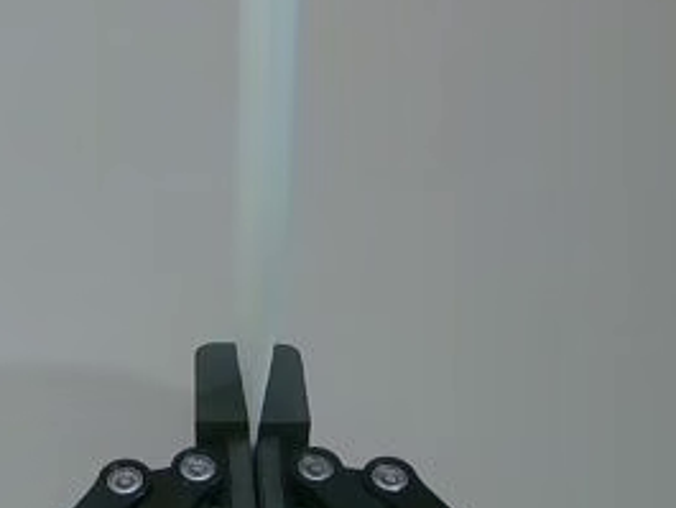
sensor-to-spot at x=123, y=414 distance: 70.5 cm
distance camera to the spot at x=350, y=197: 67.1 cm
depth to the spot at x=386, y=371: 69.2 cm
